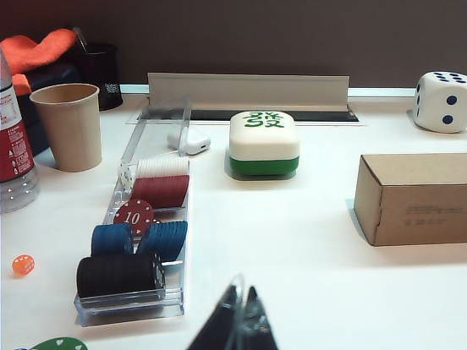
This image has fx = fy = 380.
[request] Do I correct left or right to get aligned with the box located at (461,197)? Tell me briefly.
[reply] Pretty sure it's right.
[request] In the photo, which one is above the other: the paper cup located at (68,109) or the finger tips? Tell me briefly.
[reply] The paper cup located at (68,109) appears above the finger tips in the photo.
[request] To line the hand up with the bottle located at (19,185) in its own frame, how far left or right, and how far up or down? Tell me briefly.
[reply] Shift 10.2 in to the left and 5.8 in down.
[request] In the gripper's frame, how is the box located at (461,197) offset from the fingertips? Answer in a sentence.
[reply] Shift 6.9 in to the right, 5.2 in down and 8.9 in forward.
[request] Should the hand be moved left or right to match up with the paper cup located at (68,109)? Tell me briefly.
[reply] Going by the photo, left.
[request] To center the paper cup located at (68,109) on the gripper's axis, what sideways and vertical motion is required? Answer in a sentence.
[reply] Move the gripper 9.0 in to the left and 3.7 in down.
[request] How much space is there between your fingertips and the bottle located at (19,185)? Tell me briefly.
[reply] Roughly 15.6 in.
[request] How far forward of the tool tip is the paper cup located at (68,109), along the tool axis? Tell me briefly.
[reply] 13.2 in or so.
